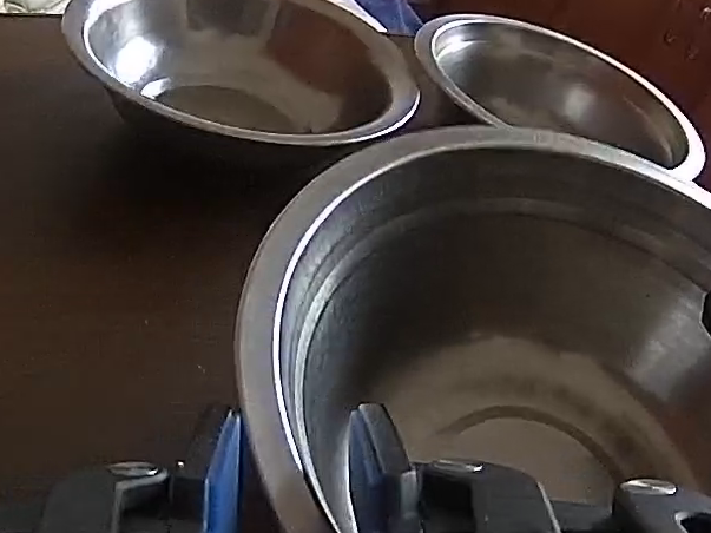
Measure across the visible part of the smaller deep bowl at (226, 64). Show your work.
Real size ≈ 13.1 cm
Edges: (66, 38), (417, 94)
Apparent size = sqrt((417 - 66)^2 + (94 - 38)^2) = 355 px
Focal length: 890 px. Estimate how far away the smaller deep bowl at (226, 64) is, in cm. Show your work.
Depth = focal length * real size / apparent size = 890 * 13.1 / 355 = 32.8 cm
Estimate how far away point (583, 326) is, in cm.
22.9
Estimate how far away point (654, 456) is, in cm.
21.6
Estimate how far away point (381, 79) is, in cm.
34.4
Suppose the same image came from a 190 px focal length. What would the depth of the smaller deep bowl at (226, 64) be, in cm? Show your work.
Depth = focal length * real size / apparent size = 190 * 13.1 / 355 = 7.0 cm
